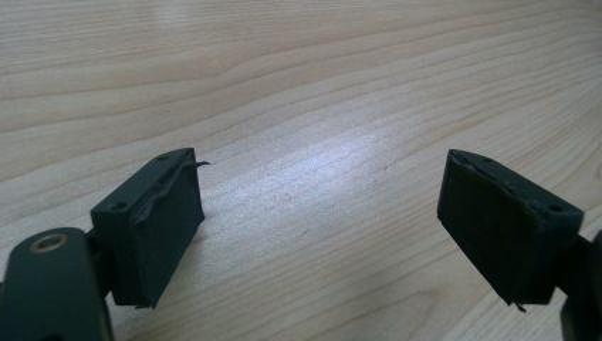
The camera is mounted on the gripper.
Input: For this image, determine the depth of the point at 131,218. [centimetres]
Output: About 6.4 centimetres.
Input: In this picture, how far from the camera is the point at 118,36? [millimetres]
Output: 134 millimetres or so.
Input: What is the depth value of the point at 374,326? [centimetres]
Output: The depth is 10.9 centimetres.
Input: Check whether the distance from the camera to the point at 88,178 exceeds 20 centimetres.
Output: nope
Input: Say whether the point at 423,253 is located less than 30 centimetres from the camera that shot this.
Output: yep
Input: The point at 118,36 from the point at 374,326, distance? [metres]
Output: Somewhere around 0.158 metres.
